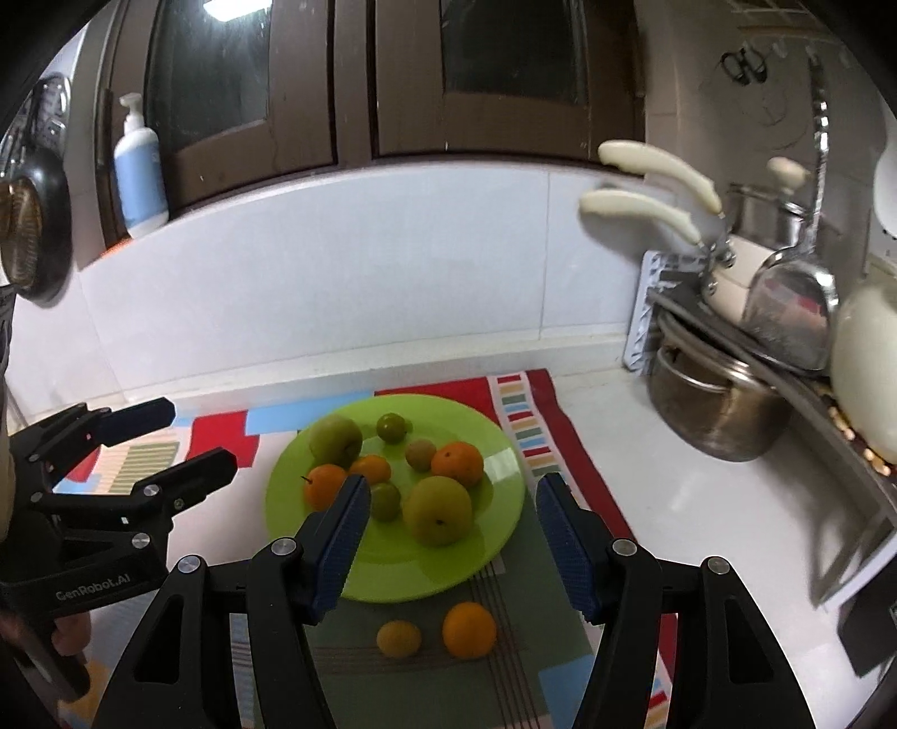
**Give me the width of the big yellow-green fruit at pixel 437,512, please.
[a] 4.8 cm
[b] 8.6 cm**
[a]

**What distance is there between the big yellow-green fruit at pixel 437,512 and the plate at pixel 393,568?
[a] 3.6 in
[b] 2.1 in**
[b]

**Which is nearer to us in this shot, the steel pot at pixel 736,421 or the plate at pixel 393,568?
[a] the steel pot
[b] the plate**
[b]

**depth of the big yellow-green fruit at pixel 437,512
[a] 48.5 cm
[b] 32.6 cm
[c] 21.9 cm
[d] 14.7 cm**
[c]

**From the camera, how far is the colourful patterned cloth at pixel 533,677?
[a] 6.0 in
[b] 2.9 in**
[a]

